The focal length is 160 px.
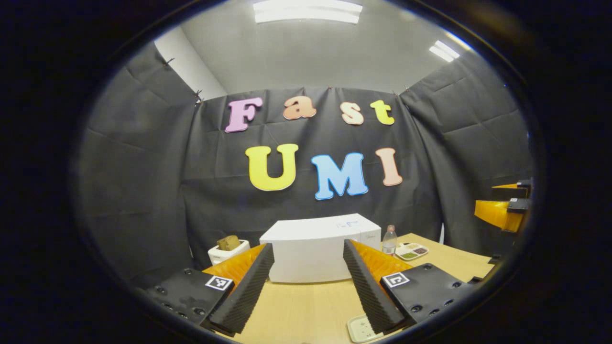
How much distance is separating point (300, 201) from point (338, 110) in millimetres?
917

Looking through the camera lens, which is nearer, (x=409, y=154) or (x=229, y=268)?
(x=229, y=268)

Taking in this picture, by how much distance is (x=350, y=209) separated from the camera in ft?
3.214

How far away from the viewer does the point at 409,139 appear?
43.70 inches

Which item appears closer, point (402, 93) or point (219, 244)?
point (219, 244)

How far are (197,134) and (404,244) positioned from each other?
5.432ft

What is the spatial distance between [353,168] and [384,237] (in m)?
0.610

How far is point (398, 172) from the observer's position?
1.036 metres

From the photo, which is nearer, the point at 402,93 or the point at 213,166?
the point at 213,166

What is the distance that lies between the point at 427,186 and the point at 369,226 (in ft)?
2.855

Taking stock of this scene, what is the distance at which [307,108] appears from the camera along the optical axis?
1.159m

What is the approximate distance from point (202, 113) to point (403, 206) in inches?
71.99

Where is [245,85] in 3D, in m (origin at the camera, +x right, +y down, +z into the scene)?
(-0.943, -1.592, 1.849)

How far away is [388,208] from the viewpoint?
3.116 ft

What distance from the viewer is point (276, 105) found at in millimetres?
1150

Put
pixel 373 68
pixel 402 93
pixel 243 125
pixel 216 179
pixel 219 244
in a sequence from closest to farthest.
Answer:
pixel 219 244
pixel 216 179
pixel 243 125
pixel 402 93
pixel 373 68

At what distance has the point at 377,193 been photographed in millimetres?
996

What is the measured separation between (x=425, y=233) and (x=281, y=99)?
1769mm

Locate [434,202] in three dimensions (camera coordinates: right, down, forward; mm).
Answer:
(1048, 254, 897)

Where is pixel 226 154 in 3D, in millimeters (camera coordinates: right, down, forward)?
(-561, -163, 955)

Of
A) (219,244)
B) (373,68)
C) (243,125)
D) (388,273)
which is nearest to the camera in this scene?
(388,273)

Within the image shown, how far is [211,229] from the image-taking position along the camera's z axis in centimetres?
80.3

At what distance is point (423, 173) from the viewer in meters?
0.983
